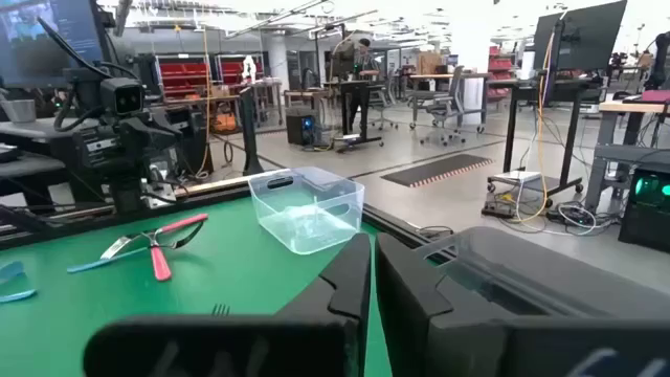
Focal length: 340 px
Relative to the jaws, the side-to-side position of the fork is 154 mm to the left.
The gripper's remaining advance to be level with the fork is 230 mm.
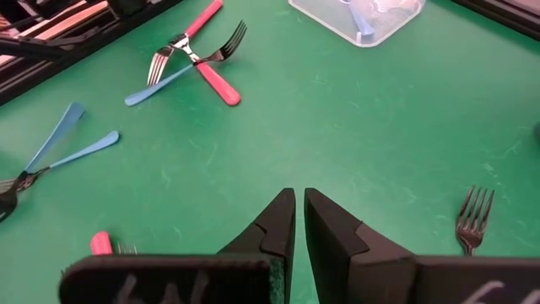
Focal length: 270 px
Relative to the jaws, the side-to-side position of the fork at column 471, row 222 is 170 mm to the right.
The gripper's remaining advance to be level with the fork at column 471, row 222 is 114 mm.
